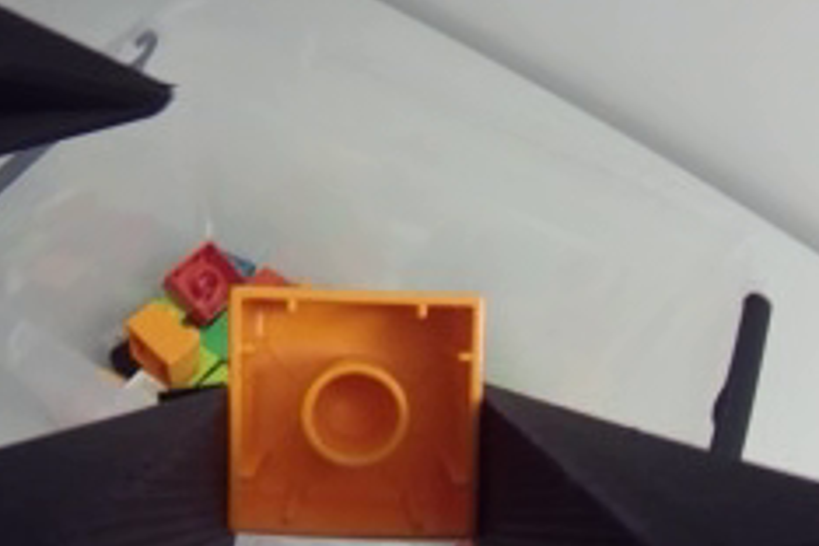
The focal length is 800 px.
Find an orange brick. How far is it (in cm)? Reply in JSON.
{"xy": [351, 411], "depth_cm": 10.4}
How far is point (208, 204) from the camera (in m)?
0.416
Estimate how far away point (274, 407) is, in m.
0.104
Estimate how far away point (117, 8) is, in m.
0.641
